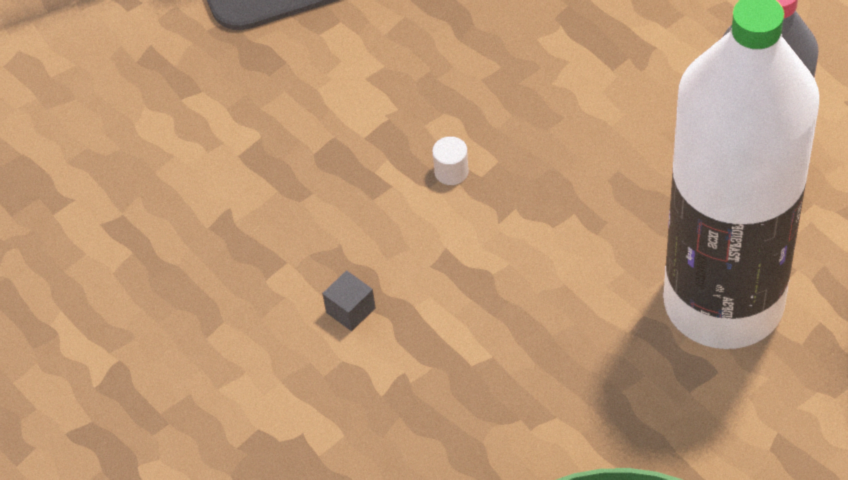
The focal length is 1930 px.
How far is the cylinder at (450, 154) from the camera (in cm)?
147.8
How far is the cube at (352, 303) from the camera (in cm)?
140.7
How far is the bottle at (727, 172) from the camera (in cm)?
123.3
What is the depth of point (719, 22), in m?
1.557
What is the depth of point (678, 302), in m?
1.368
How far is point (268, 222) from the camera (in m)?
1.471
